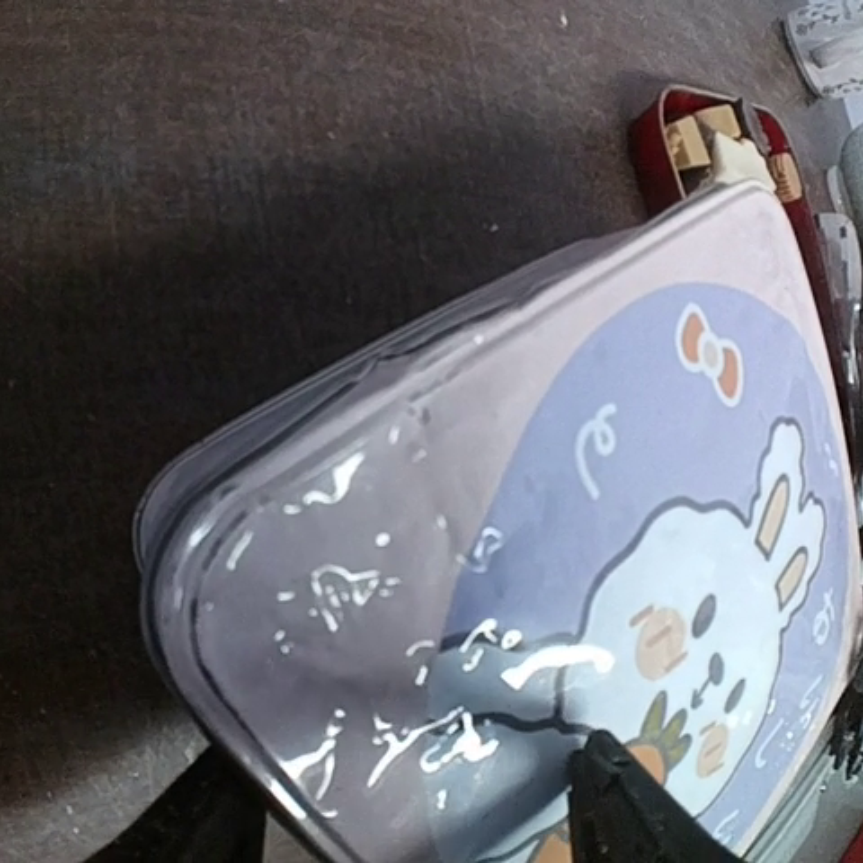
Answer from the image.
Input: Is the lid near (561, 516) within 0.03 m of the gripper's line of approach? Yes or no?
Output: no
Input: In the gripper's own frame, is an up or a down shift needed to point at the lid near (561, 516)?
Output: up
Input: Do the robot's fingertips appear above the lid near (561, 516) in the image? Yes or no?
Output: no
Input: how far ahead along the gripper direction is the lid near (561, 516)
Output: 0.014 m
